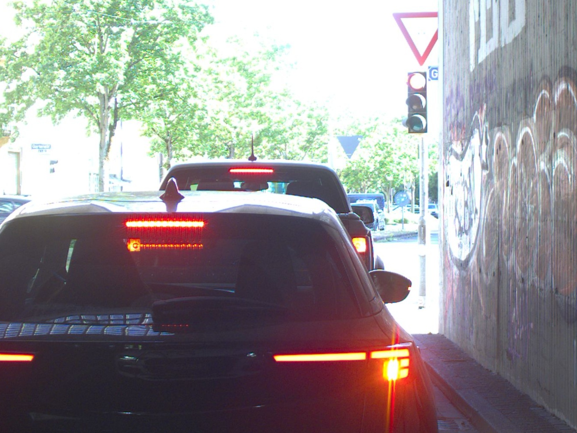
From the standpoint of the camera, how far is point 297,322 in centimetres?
440

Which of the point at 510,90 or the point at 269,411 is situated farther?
the point at 510,90

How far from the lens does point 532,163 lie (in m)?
11.0

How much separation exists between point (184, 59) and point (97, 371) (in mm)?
52051

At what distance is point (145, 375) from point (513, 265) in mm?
7860

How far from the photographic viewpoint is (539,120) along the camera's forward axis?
10534 mm

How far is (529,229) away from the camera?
36.6ft

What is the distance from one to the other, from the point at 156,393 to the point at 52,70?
54.2 metres

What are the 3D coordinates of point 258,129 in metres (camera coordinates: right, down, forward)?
(-1.62, -4.59, 79.19)

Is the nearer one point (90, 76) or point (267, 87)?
point (90, 76)

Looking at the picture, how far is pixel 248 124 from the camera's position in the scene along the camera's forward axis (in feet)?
260

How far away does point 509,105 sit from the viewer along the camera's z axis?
11922 mm

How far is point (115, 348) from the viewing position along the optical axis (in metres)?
4.40

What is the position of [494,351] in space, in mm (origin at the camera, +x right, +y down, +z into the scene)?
(1764, 1148, 12739)

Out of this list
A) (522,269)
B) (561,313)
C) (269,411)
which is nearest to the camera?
(269,411)

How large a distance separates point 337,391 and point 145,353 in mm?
577

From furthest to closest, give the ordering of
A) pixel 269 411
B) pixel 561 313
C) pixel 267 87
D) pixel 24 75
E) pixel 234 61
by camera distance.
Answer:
1. pixel 267 87
2. pixel 234 61
3. pixel 24 75
4. pixel 561 313
5. pixel 269 411

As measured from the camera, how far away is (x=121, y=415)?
14.0 feet

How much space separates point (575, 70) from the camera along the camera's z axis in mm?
9351

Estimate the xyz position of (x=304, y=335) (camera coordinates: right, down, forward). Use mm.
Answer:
(46, 352, 4429)

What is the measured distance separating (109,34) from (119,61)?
3.82 meters

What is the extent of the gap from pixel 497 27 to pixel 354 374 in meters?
8.67

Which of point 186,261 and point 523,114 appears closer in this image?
point 186,261
